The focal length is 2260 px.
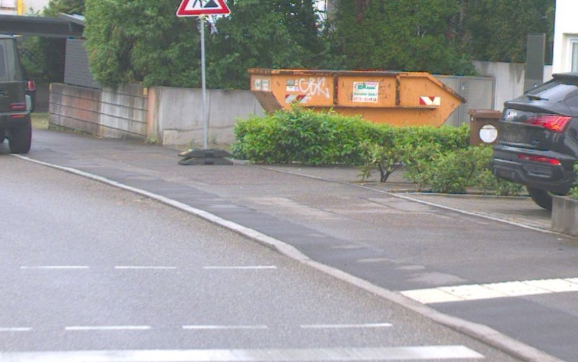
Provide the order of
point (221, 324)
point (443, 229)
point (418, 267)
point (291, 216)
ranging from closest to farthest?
1. point (221, 324)
2. point (418, 267)
3. point (443, 229)
4. point (291, 216)

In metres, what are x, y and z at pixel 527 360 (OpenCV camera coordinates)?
(1.29, 0.96, 12.24)

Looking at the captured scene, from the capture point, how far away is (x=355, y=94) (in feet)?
127

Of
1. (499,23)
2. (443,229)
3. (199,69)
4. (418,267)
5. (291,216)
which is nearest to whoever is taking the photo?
(418,267)

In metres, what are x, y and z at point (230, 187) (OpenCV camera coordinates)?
(-0.72, 0.08, 27.59)

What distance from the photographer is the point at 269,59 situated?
41.9m

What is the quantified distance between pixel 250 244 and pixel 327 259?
5.22ft

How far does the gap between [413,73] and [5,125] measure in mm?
6983

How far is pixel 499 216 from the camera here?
2342 cm

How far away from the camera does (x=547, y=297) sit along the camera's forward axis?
15.1 meters

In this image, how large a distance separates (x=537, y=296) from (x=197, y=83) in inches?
1044

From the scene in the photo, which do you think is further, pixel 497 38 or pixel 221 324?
pixel 497 38

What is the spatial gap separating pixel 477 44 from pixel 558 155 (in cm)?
2373

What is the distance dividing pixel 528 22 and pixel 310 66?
4166 millimetres

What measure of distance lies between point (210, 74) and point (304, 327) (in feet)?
91.4

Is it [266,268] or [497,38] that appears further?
[497,38]

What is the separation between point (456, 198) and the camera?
26122 mm

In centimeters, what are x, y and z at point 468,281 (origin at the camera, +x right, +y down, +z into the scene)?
(129, 72, 1625)

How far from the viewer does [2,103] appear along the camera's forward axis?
37520mm

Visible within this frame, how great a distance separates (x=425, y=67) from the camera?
4335 cm

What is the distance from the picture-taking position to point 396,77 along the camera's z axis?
38.8 m

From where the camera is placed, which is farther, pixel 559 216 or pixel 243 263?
pixel 559 216

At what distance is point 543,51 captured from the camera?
42129 mm
